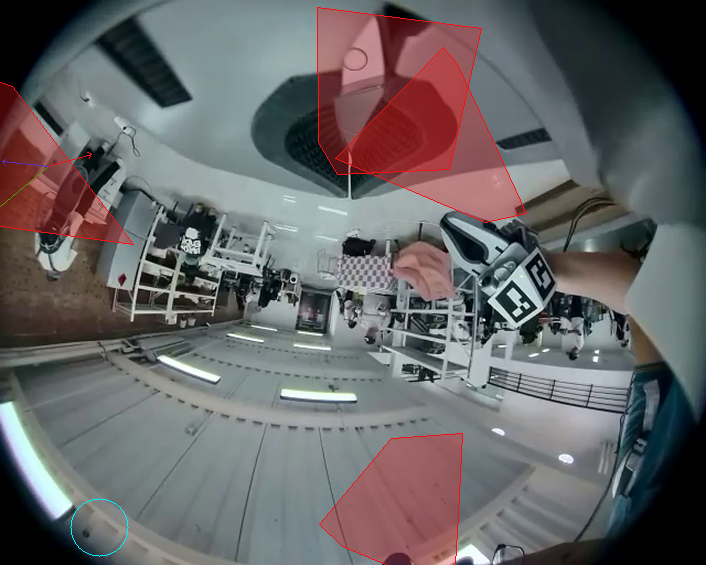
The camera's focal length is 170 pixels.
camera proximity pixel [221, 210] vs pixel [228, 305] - Pixel [221, 210].
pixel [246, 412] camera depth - 2.62 m.
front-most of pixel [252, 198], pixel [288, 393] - Pixel [252, 198].
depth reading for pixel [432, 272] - 2.88 m.
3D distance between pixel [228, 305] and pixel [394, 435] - 9.69 m.
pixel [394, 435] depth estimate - 2.91 m.
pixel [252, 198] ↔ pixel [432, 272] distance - 3.63 m.
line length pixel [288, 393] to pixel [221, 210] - 4.42 m.
